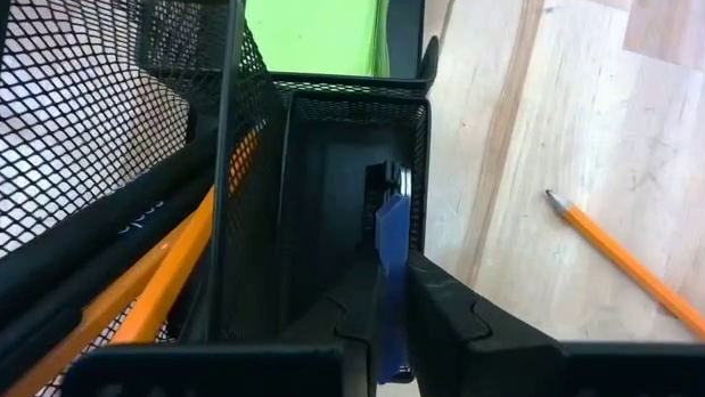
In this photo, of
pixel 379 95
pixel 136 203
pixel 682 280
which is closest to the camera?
pixel 136 203

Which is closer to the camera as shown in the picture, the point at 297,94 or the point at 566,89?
the point at 297,94

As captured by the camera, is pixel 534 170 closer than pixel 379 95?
No

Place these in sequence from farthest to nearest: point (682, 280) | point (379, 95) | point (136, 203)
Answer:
1. point (682, 280)
2. point (379, 95)
3. point (136, 203)

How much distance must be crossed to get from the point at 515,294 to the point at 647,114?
110 mm

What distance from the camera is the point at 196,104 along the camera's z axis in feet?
0.517

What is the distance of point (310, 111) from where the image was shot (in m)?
0.160

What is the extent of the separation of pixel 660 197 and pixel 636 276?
1.58 inches

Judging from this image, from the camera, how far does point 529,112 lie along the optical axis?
17.6 centimetres

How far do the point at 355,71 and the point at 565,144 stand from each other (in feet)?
0.347

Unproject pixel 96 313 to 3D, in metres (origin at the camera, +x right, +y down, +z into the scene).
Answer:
(-0.061, 0.027, 0.088)

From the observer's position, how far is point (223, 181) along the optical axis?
85 mm

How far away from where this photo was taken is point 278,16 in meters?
0.170

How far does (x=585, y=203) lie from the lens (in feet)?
0.567

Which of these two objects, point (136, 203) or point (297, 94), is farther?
point (297, 94)

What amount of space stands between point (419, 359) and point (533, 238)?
117 millimetres

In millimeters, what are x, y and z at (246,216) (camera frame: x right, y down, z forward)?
(-31, 5, 109)

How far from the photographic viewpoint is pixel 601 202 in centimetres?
17.3

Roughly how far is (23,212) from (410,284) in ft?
0.603

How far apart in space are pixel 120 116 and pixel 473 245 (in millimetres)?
174

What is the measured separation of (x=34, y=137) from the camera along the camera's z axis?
0.170 metres

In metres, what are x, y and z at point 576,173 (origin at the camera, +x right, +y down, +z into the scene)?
(0.107, -0.012, 0.174)

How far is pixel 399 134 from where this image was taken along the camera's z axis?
0.173m
